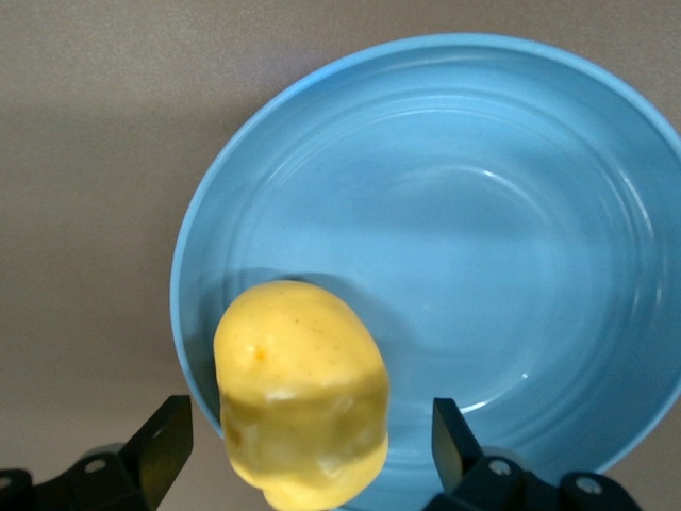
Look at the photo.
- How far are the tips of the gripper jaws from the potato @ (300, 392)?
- 3.5 cm
